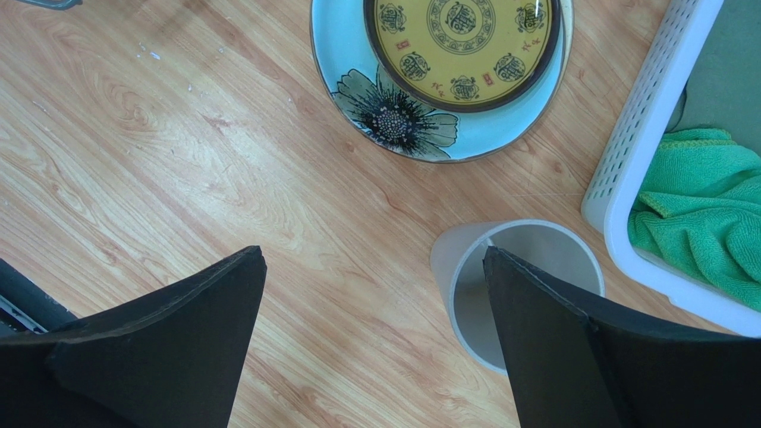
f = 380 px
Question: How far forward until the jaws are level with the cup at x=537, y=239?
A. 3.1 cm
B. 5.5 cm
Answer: B.

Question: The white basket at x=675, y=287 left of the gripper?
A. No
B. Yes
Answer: A.

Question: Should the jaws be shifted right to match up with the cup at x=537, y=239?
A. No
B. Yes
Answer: B.

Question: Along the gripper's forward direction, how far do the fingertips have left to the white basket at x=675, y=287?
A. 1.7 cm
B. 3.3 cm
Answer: B.

